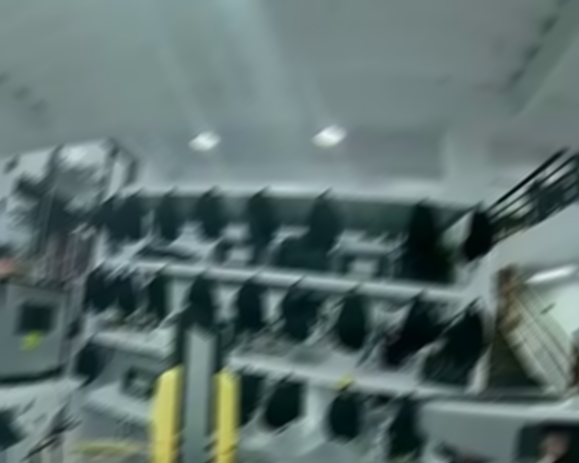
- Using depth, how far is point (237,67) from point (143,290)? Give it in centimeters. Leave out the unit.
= 162
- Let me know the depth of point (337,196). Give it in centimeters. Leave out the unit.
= 160
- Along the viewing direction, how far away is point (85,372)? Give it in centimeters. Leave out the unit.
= 140
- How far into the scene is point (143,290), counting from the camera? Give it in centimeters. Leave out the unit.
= 157
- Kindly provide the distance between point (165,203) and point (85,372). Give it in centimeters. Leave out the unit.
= 100
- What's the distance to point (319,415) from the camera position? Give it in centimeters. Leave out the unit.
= 164
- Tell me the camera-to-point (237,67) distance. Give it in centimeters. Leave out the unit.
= 224
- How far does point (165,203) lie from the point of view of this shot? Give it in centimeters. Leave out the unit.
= 163
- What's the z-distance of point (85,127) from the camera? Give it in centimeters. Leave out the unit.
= 276
